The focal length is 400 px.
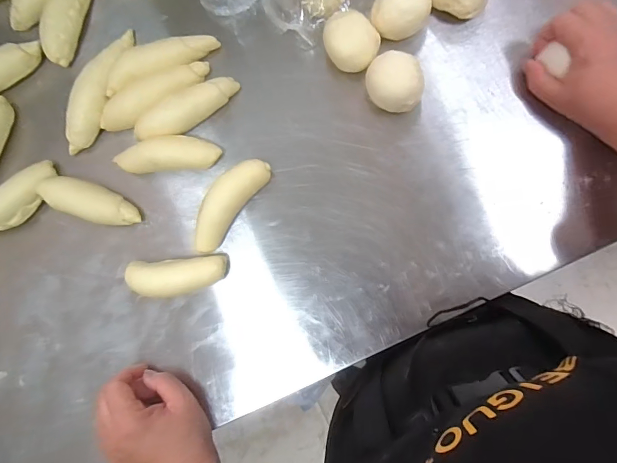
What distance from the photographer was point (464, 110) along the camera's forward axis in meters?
0.41

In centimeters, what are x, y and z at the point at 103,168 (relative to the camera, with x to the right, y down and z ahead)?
(-22.8, -7.0, 45.0)

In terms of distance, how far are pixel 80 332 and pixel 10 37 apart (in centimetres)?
37.3

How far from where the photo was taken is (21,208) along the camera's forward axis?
428mm

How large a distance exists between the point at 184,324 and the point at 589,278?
127.8 cm

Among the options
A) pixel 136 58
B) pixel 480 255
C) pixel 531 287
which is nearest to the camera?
pixel 480 255

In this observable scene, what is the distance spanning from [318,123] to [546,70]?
229mm

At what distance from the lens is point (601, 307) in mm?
1147

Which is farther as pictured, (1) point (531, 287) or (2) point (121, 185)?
(1) point (531, 287)

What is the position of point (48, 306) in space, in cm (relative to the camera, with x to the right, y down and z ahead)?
(-26.9, 7.7, 42.0)

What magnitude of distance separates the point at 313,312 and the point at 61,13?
1.403ft

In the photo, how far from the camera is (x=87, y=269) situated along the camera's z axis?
42.1cm

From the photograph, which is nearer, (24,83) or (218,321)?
(218,321)

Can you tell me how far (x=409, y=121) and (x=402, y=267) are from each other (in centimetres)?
15.0

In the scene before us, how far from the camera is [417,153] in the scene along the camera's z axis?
406 millimetres

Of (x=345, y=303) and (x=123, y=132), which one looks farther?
(x=123, y=132)

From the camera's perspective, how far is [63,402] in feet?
1.37

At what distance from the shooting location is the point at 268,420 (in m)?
1.26

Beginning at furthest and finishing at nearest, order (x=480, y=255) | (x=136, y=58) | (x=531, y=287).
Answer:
(x=531, y=287)
(x=136, y=58)
(x=480, y=255)

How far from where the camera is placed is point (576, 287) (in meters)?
1.15

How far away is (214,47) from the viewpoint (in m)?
0.44

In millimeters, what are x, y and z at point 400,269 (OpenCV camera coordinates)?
(92, 38, 395)

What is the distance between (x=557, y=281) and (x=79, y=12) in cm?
126.7
